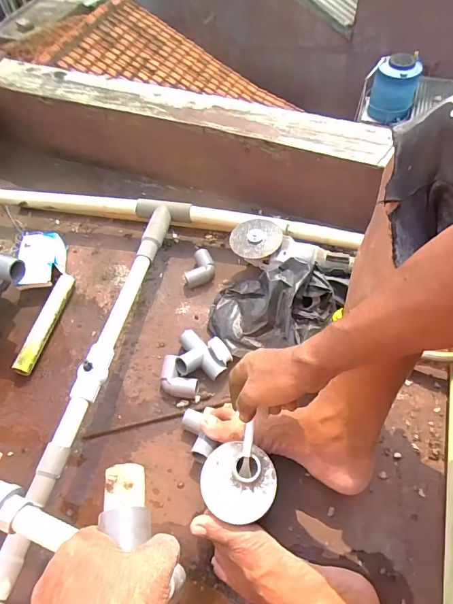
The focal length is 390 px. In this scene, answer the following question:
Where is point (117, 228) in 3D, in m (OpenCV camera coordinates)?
(-0.247, -0.166, 0.890)

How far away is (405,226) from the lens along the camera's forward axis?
415 millimetres

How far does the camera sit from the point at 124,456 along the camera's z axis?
638mm

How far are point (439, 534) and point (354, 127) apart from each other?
68.9cm

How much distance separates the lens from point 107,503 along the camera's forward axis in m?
0.31

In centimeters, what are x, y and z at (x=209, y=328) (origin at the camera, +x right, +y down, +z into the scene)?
(-3.1, 5.0, 72.7)

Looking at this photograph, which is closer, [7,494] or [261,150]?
[7,494]

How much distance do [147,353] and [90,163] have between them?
0.59 m

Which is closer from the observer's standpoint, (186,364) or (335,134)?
(186,364)

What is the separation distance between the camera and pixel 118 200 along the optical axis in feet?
2.69

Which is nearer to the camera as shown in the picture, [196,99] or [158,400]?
[158,400]

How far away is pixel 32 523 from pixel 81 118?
81.4 centimetres

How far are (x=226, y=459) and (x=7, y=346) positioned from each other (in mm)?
486

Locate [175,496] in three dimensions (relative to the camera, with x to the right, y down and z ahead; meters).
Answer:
(-0.079, 0.299, 0.603)

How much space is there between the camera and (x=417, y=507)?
22.58 inches

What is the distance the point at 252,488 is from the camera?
521mm

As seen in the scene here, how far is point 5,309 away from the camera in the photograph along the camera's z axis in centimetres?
79.9

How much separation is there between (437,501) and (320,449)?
0.21 metres

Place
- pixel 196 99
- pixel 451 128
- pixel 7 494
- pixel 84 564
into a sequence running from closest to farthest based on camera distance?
1. pixel 84 564
2. pixel 451 128
3. pixel 7 494
4. pixel 196 99

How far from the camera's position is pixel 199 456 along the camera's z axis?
591mm

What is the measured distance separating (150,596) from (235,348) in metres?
0.46

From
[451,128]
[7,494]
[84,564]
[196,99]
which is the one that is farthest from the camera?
[196,99]

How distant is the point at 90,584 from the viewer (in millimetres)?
236
